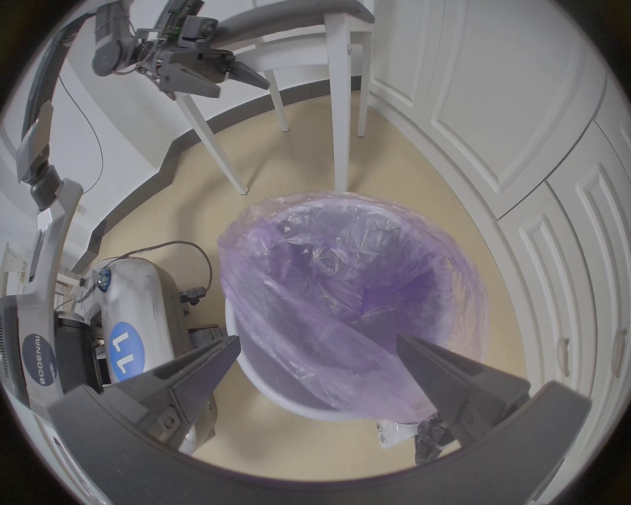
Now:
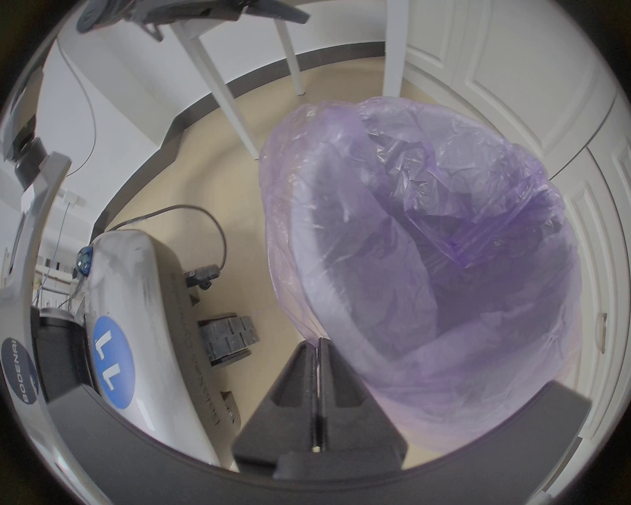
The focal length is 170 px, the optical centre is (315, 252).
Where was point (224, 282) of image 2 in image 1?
[210, 298]
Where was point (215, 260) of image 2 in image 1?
[203, 283]
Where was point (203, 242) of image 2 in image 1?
[194, 264]
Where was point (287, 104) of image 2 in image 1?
[272, 139]
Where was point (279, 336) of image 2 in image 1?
hidden
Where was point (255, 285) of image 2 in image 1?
hidden
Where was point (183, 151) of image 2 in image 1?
[179, 174]
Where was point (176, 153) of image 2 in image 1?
[173, 176]
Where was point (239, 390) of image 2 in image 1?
[218, 389]
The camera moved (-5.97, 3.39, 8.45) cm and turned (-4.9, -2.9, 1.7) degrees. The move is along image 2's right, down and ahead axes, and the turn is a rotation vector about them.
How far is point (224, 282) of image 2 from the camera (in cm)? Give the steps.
In image 1: (210, 298)
Lens distortion: too large to triangulate
Estimated depth ≈ 35.4 cm
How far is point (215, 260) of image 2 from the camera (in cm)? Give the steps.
In image 1: (203, 283)
Lens distortion: too large to triangulate
Estimated depth ≈ 37.5 cm
